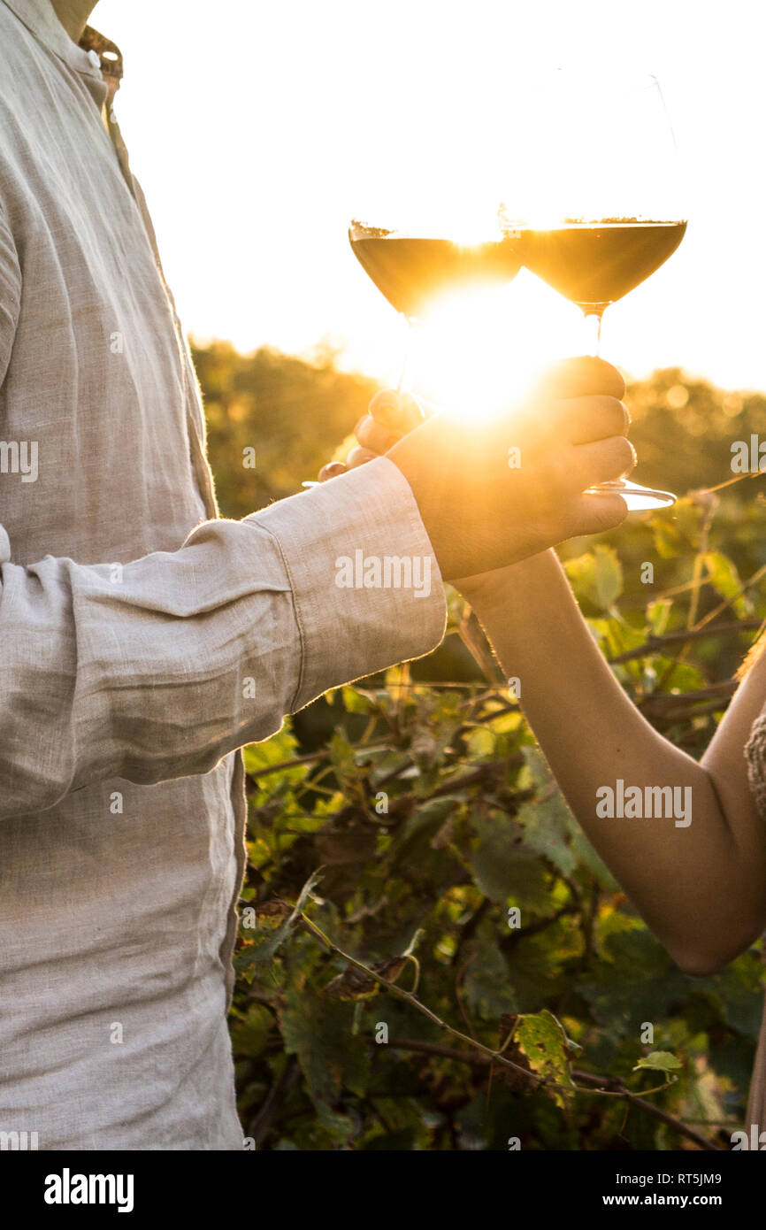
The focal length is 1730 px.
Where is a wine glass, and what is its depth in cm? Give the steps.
Position in the image: (595, 198)
Opposite edges: (588, 73), (632, 508)
Apparent span = √((632 − 588)² + (508 − 73)²) = 437 px
Actual span ≈ 21.0 cm
Distance from the camera = focal length × actual span ÷ apparent span = 1730 × 21.0 ÷ 437 = 83.1 cm
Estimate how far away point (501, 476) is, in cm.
75.5
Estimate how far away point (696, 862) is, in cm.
98.9
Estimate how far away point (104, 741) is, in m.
0.71
